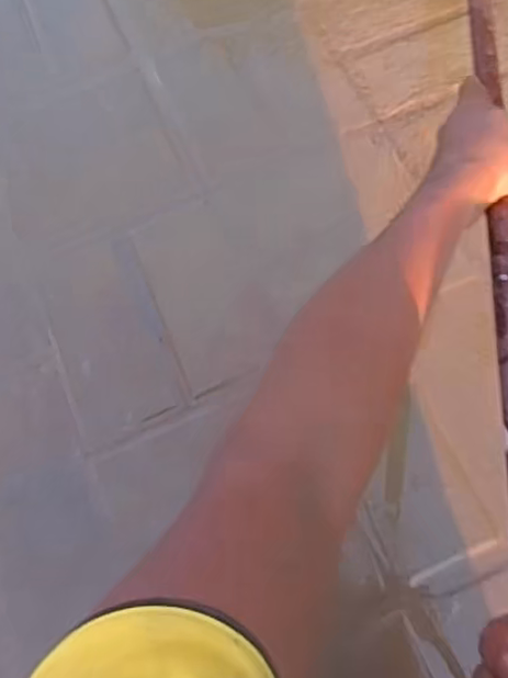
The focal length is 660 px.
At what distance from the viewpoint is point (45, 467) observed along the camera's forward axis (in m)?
0.630

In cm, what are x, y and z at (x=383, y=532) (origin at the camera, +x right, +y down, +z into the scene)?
(10.8, 15.8, 59.2)

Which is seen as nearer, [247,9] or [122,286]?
[122,286]

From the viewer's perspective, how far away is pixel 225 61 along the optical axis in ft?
2.438

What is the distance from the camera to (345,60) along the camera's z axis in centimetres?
74.4

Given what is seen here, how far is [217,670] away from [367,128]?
0.616m

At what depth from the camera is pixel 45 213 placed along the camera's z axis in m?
0.705

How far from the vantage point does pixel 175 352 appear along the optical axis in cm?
65.5

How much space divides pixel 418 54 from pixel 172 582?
2.245 feet

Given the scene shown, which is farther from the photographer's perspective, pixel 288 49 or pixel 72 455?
pixel 288 49

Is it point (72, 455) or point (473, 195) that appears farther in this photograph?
point (72, 455)

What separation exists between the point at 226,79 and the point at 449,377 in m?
0.418

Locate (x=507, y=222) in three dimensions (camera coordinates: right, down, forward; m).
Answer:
(0.170, -0.080, 0.440)

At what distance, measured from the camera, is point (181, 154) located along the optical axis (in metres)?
0.716

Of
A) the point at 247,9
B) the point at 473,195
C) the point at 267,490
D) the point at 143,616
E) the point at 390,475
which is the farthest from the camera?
the point at 247,9

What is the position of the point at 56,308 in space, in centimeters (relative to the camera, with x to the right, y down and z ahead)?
(-20.5, -3.4, 67.6)

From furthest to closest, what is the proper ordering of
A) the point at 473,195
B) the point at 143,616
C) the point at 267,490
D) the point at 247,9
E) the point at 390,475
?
the point at 247,9, the point at 390,475, the point at 473,195, the point at 267,490, the point at 143,616

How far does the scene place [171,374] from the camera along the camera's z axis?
64.8 cm

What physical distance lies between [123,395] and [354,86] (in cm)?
43.4

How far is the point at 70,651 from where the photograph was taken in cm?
22.5

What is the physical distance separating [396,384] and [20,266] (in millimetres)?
479

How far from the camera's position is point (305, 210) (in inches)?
27.36

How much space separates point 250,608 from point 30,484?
421 millimetres
